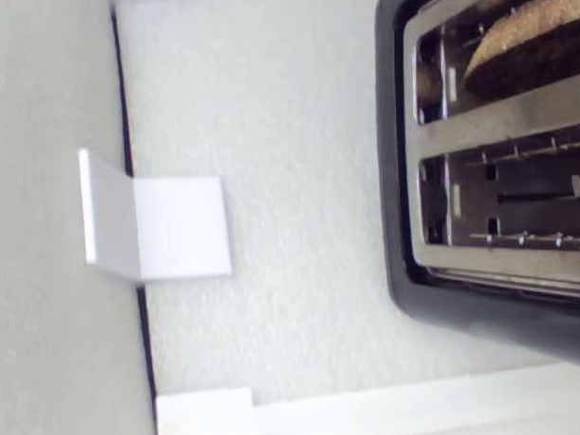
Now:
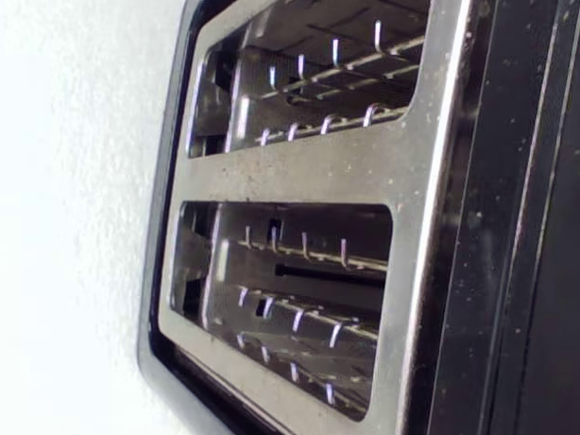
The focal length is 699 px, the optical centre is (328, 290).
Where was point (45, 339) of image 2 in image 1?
[317, 292]
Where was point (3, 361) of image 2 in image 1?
[293, 313]
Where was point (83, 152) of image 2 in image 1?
[308, 144]
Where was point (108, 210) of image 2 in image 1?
[336, 185]
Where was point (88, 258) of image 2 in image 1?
[331, 225]
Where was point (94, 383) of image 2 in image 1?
[358, 319]
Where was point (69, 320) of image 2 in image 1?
[329, 274]
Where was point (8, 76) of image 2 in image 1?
[244, 97]
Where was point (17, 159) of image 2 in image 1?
[265, 160]
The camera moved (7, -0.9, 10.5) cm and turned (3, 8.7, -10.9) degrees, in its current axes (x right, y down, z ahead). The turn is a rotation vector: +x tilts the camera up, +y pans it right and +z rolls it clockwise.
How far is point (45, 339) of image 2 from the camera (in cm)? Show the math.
In image 1: (317, 292)
Lens distortion: small
With the camera's turn undone = (317, 292) rotated by (-3, -8.7, 10.9) degrees = (207, 316)
Parallax in x = 207 - 45 = 162 px
Pixels from centre = 207 - 328 = -121 px
Depth = (focal length * move right - pixels from centre * move ahead) / parallax = (699 * 7 - (-121) * 10.5) / 162 = (4893 - (-1270.5)) / 162 = 6163.5 / 162 = 38.0 cm
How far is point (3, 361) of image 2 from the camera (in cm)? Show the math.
In image 1: (293, 313)
Lens distortion: small
With the camera's turn undone = (293, 313) rotated by (-3, -8.7, 10.9) degrees = (178, 333)
Parallax in x = 178 - 3 = 175 px
Pixels from centre = 178 - 328 = -150 px
Depth = (focal length * move right - pixels from centre * move ahead) / parallax = (699 * 7 - (-150) * 10.5) / 175 = (4893 - (-1575)) / 175 = 6468 / 175 = 37.0 cm
